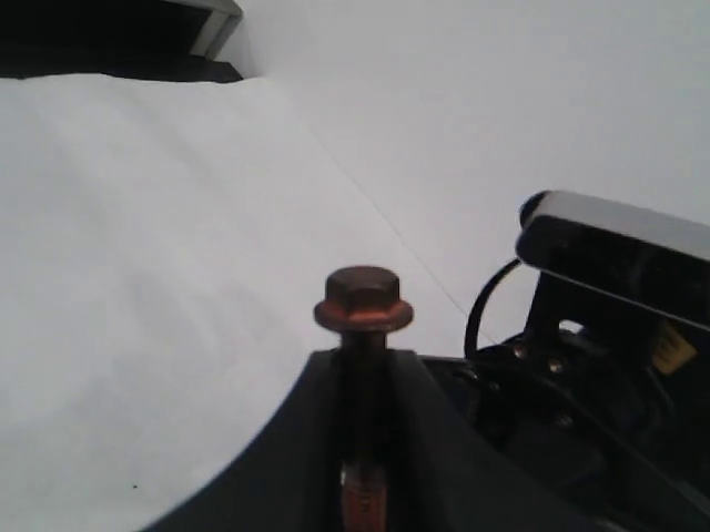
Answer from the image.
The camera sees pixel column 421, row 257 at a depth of 74.5 centimetres.
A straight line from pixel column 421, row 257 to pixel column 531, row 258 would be 55.8 centimetres long.
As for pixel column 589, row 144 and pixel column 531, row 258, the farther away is pixel column 589, row 144.
